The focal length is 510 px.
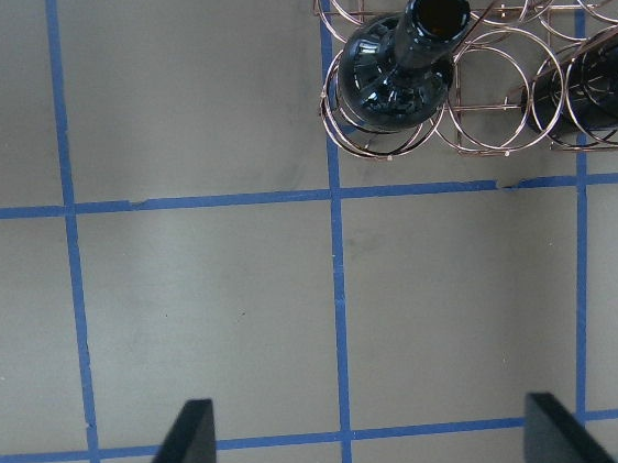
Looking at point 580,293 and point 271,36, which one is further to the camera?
point 580,293

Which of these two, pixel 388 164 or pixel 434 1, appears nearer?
pixel 434 1

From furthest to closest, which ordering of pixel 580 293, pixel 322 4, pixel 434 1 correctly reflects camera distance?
pixel 580 293
pixel 322 4
pixel 434 1

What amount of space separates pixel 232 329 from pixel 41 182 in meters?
0.221

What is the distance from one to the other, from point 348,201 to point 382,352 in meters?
0.151

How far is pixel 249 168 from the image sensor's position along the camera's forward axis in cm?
47.3

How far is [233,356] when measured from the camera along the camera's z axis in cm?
49.6

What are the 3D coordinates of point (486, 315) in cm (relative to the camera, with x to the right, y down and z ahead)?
(17.3, 8.2, 49.1)

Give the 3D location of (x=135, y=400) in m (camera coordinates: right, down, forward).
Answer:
(-0.166, 0.163, 0.501)

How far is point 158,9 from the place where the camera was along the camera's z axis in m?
0.454

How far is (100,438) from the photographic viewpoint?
19.90 inches

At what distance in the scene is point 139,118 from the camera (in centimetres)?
46.6

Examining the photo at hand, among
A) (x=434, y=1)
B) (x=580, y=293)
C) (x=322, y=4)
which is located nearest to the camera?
(x=434, y=1)

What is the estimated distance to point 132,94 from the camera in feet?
1.520

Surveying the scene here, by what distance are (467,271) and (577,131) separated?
166 millimetres

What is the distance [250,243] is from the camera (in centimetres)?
48.2

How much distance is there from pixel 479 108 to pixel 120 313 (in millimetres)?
388

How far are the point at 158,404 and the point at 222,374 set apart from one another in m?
0.068

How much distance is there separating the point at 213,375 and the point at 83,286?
14.9 centimetres

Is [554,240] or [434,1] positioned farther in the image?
[554,240]

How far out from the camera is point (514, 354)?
1.628 ft

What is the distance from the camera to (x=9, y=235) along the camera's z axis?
48.0 centimetres

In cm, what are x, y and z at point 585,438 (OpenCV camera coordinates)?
(6.4, 4.8, 11.7)
